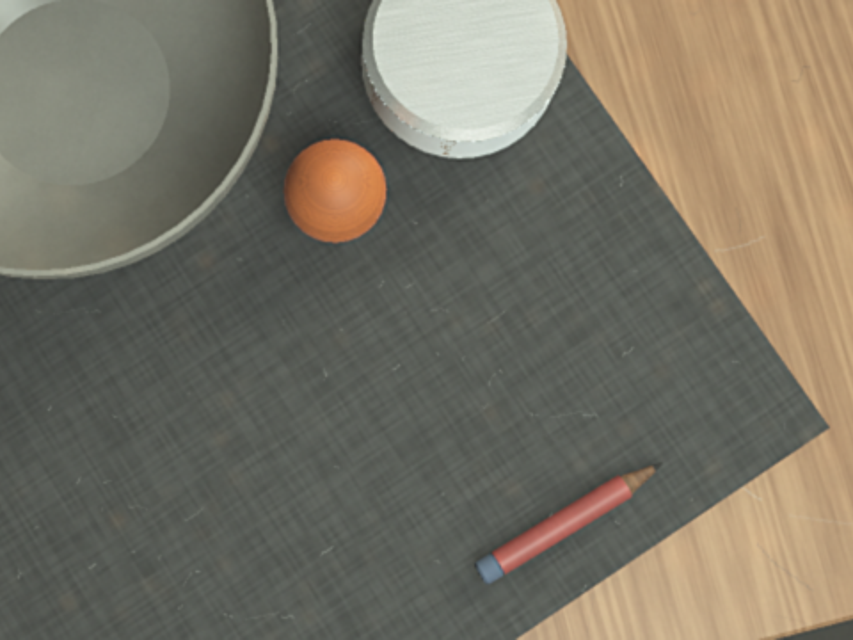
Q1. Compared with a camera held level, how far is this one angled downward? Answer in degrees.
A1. 81°

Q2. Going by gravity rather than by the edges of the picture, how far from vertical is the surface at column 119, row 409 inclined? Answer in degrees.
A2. 90°

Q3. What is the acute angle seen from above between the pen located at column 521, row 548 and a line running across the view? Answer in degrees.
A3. 31°

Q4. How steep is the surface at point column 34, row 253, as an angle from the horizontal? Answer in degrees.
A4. 46°

